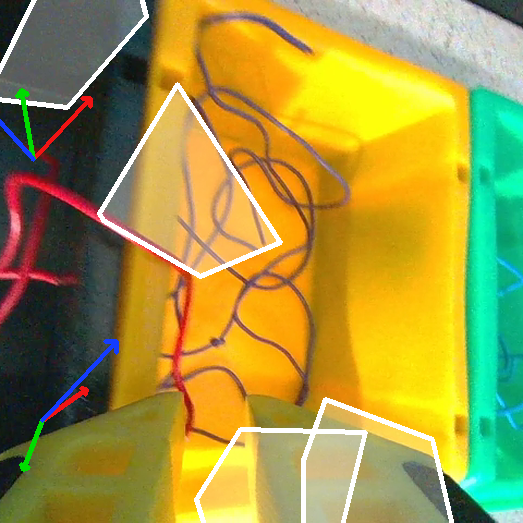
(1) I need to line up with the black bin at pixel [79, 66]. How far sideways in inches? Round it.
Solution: 2 inches left
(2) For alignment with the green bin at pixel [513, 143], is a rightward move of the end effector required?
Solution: yes
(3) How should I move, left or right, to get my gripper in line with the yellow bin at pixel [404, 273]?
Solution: right
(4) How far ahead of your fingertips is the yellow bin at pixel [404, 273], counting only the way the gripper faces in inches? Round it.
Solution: 3 inches
